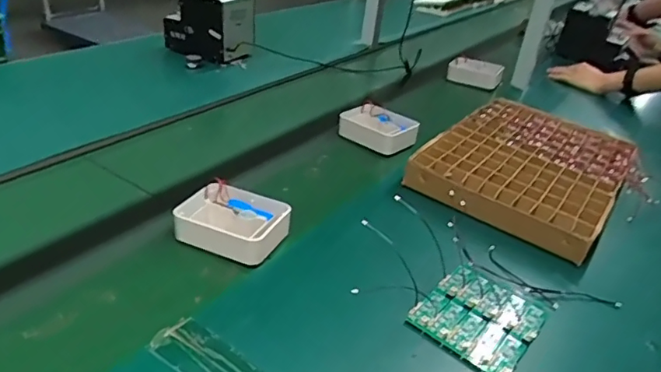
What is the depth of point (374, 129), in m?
0.995
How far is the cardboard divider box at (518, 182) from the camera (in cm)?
93.0
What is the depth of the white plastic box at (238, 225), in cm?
71.3
